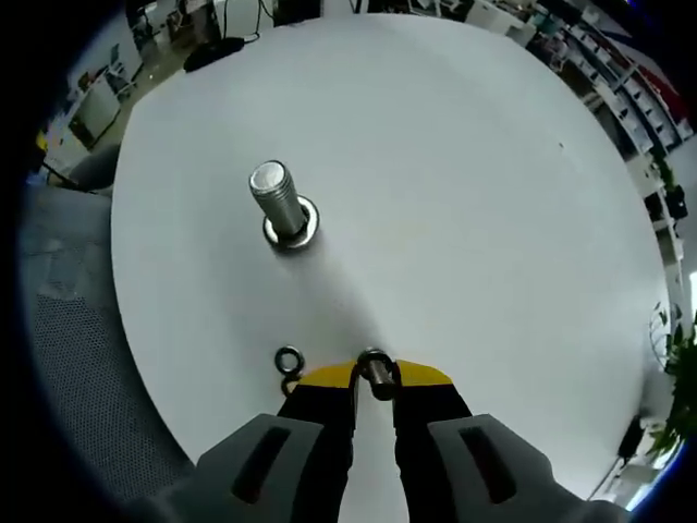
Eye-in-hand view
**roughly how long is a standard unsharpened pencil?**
About 19 cm, or 7.5 inches.

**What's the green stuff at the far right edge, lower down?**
Plant leaves

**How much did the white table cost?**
I can't tell what the table cost from a photo.

**Estimate, in the real 3D scene, the distance from the stud at 277,199 to point 252,242. In inches, please. Reply in plain English.**
2.6 in or so.

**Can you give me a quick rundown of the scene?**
A gripper with yellow-tipped fingers is holding a small metal fastener over a white tabletop. A thicker threaded metal post stands on the table with a ring around its base, and small dark rings lie near the left finger. The background is a cluttered room with shelves and some green plants on the right.

